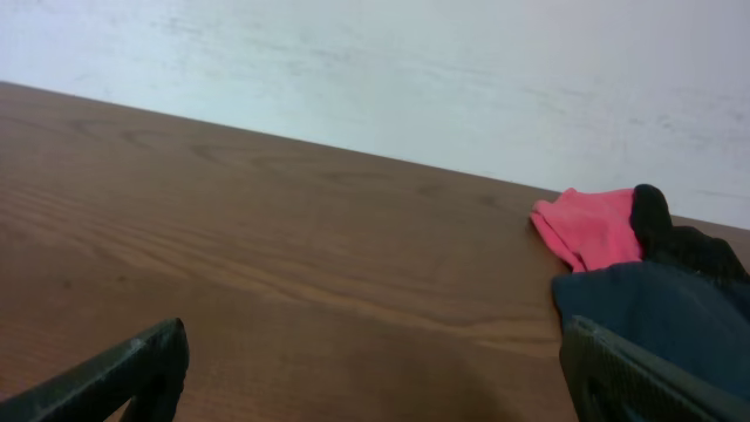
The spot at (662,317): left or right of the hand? Right.
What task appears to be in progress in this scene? The task appears to involve handling pieces of fabric on a wooden surface, although the exact aim is not clear.
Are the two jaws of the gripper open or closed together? The jaws of the gripper are open, with a wide gap between them.
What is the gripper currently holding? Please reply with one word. Nothing
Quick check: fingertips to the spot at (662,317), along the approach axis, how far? 6.8 inches.
